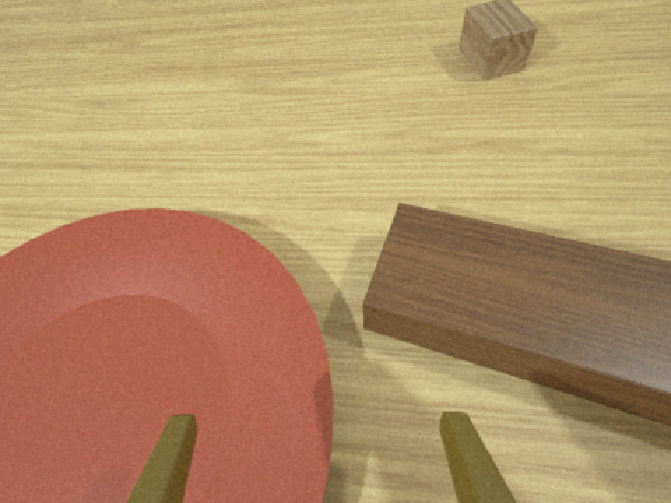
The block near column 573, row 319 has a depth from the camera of 6.8 inches.
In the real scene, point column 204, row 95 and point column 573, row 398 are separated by 12.1 inches, point to point.
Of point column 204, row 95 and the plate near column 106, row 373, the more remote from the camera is point column 204, row 95.
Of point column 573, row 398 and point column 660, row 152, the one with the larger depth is point column 660, row 152.
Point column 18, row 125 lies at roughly 12.7 inches from the camera.
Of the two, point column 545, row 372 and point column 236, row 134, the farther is point column 236, row 134.
